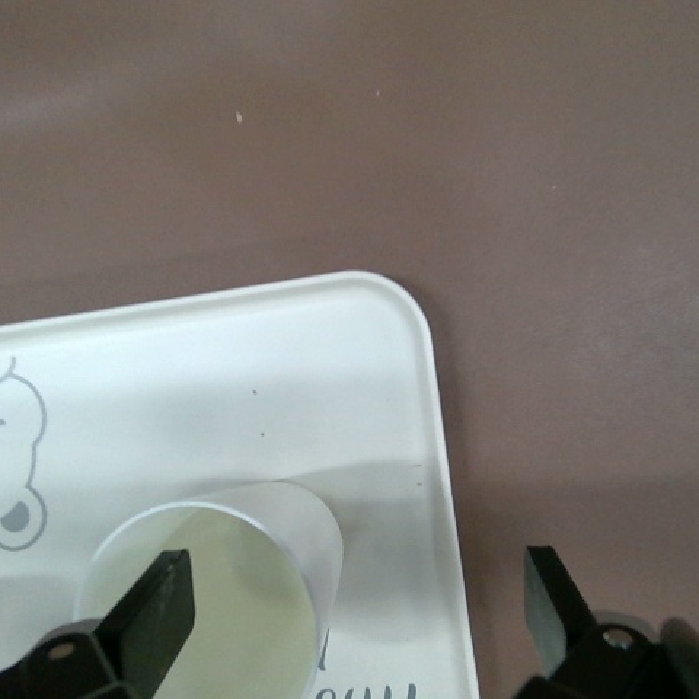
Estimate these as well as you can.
Forward gap along the gripper's pointing direction between gripper tips and the tray at 73,423? Use mm. Say it as you would aloud.

ninety-four millimetres

Tell me how to nudge the arm so it's aiming right at the tray at 73,423. Use mm. Say it as you would aloud.

left one hundred thirty-five millimetres, up seventeen millimetres

How far left or right of the fingertips is the cup at 290,549? Use mm. Say it as you would aloud.

left twenty-one millimetres

How deep is the cup at 290,549 relative to the fingertips, in the gripper's pointing direction? Use mm. Say it as you would aloud.

eight millimetres

